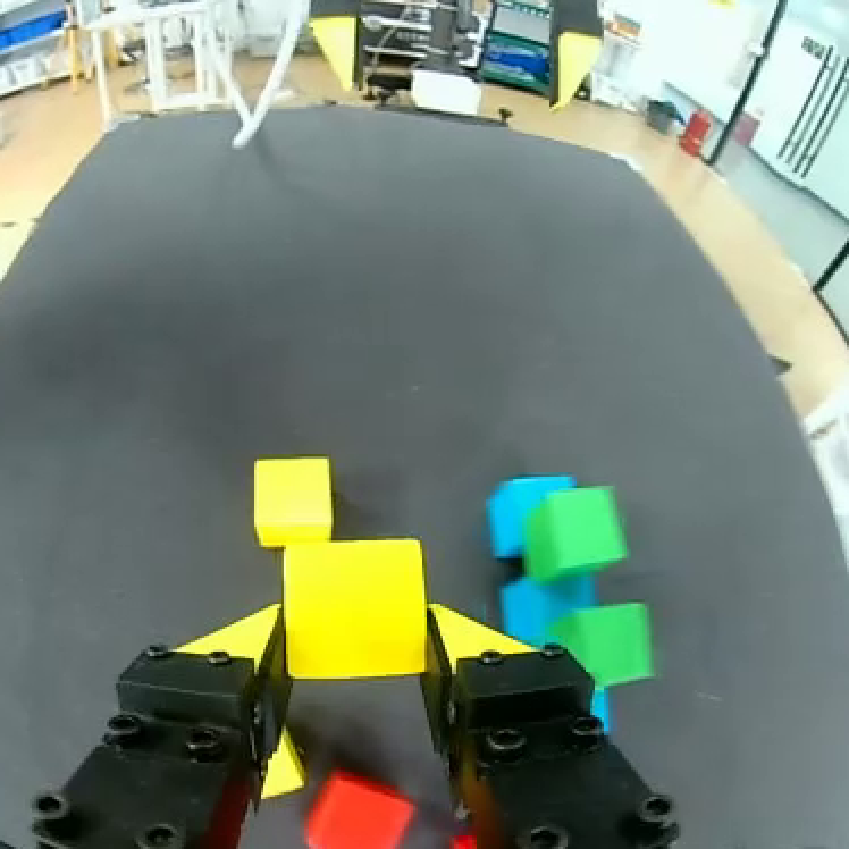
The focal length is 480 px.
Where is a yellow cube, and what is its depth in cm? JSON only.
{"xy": [350, 591], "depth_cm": 11.1}
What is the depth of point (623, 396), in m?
0.28
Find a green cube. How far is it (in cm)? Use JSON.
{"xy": [573, 527], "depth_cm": 16.7}
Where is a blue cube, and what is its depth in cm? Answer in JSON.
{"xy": [518, 498], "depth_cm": 20.3}
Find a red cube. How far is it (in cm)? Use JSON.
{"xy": [362, 818], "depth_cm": 13.0}
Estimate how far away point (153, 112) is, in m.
2.08
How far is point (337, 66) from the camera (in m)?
0.16
